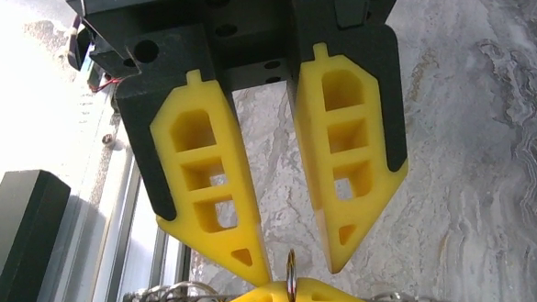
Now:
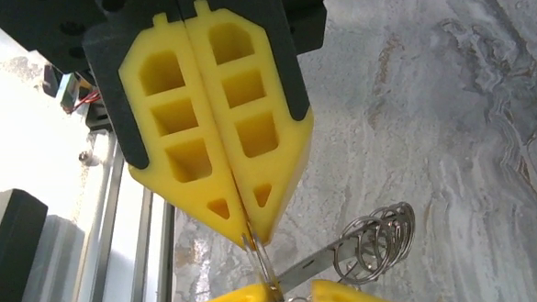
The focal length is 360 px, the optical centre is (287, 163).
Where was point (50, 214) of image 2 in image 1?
[71, 194]
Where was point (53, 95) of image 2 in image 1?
[78, 67]
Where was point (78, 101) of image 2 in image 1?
[104, 80]
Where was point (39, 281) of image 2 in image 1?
[59, 262]
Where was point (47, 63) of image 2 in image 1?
[74, 33]
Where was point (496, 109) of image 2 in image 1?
[523, 145]
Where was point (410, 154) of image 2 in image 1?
[433, 181]
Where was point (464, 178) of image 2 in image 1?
[482, 213]
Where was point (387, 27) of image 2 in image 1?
[424, 41]
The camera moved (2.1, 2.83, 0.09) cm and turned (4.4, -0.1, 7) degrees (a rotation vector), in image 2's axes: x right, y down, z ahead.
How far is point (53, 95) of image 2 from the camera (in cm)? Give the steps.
In image 1: (78, 67)
Lens distortion: small
Corrected for the turn = (78, 67) rotated by (-4.4, 0.1, -7) degrees = (74, 122)
Disparity in y = 122 − 95 = 27 px
Pixels from centre = 122 − 163 = -41 px
Depth = (focal length × move down − pixels from centre × move ahead) / disparity = (360 × 2.83 − (-41) × 0.09) / 27 = (1018.8 − (-3.69)) / 27 = 1022.49 / 27 = 37.9 cm
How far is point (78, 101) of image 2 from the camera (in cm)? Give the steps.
In image 1: (104, 80)
Lens distortion: small
Corrected for the turn = (104, 80) rotated by (-4.4, 0.1, -7) degrees = (100, 131)
Disparity in y = 131 − 101 = 30 px
Pixels from centre = 131 − 163 = -32 px
Depth = (focal length × move down − pixels from centre × move ahead) / disparity = (360 × 2.83 − (-32) × 0.09) / 30 = (1018.8 − (-2.88)) / 30 = 1021.68 / 30 = 34.1 cm
